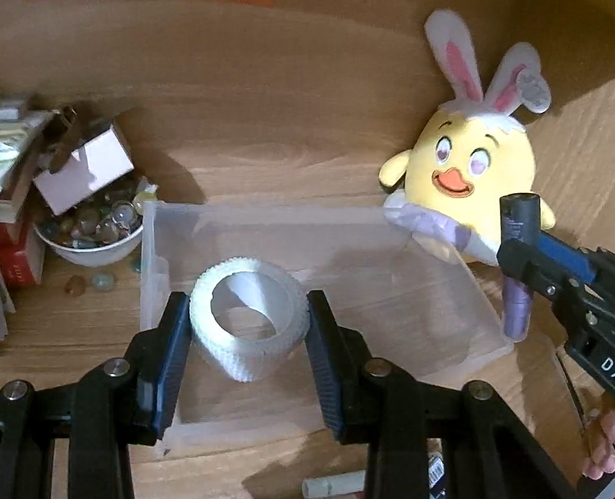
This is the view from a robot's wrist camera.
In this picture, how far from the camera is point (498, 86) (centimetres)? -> 33.0 cm
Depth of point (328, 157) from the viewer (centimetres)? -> 39.0 cm
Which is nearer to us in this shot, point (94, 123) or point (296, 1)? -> Point (94, 123)
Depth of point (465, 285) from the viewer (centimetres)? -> 28.4 cm
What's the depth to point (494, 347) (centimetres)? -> 24.6 cm
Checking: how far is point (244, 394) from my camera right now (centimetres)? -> 23.4 cm
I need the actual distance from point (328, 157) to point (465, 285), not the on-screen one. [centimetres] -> 20.8 cm
